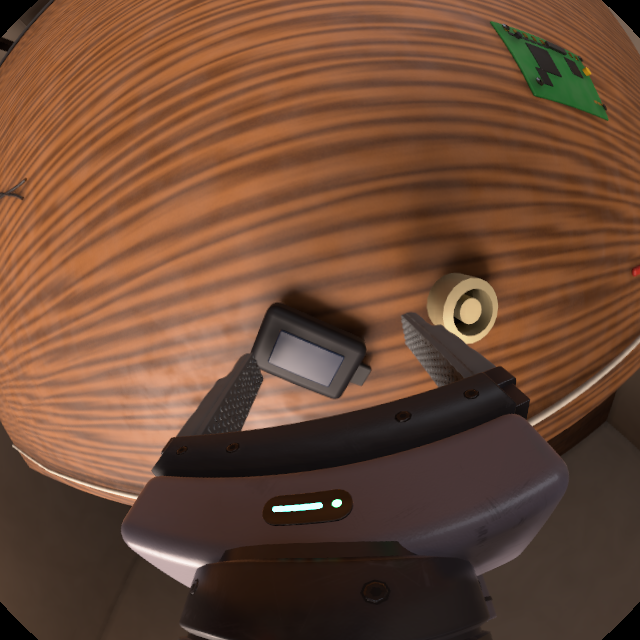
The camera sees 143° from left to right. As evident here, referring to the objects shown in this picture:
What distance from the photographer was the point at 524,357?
0.764 ft

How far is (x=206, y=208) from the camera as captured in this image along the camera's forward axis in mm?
199

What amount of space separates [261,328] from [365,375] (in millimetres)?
99

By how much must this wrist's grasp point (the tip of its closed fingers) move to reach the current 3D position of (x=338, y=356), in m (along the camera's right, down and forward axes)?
(0.008, 0.008, 0.019)

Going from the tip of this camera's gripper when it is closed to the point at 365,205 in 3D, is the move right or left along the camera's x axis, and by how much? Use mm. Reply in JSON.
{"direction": "right", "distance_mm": 31}

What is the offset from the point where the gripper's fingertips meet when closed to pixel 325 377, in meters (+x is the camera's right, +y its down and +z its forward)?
(-0.002, 0.026, 0.024)

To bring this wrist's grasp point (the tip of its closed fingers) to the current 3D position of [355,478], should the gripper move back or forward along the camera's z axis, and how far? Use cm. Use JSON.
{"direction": "back", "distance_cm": 13.7}

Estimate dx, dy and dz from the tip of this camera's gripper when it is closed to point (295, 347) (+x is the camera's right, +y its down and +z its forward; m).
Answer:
(-0.026, 0.001, 0.017)

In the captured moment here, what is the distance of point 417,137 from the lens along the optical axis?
176 mm

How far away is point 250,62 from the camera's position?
0.154 meters

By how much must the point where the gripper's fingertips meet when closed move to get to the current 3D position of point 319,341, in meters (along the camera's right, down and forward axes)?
(-0.007, -0.004, 0.019)

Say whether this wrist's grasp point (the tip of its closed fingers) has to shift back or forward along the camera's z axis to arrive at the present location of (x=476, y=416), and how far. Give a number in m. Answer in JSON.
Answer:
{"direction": "back", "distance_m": 0.132}

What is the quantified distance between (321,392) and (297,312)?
0.237 ft

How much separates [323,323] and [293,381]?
5.6cm

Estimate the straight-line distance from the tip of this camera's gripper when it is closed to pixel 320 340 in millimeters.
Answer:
20

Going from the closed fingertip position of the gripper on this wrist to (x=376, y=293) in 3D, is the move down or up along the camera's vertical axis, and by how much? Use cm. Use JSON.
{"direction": "up", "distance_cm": 4.4}

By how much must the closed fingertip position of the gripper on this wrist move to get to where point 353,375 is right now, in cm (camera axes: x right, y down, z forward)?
(2.2, 2.6, 3.1)

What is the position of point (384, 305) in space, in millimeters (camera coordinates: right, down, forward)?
(57, -13, 220)

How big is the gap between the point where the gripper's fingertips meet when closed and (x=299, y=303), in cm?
5.7

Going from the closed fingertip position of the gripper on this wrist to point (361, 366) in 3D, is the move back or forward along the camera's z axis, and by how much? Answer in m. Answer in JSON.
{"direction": "forward", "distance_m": 0.035}
